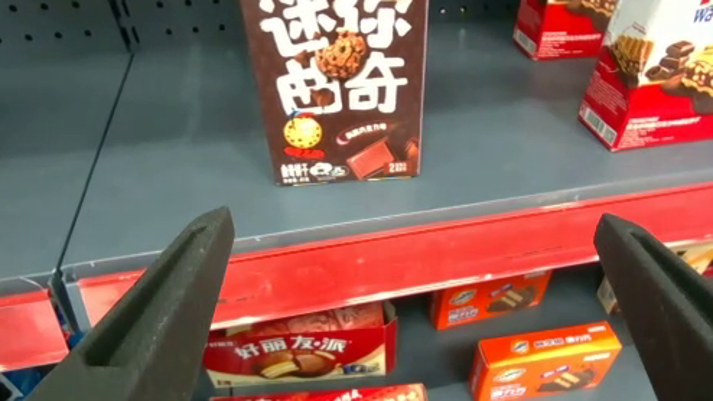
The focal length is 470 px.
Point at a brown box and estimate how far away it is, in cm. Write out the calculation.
Position in the image: (337, 29)
Endpoints: (257, 82), (423, 82)
Size in pixels = 423 - 257 = 166 px
Actual size ≈ 8.8 cm
Depth = focal length · actual size / size in pixels = 470 · 8.8 / 166 = 24.9 cm
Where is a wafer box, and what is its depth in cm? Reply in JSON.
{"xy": [699, 32], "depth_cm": 26.8}
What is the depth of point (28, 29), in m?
0.417
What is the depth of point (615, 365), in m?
0.653
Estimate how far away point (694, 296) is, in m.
0.091
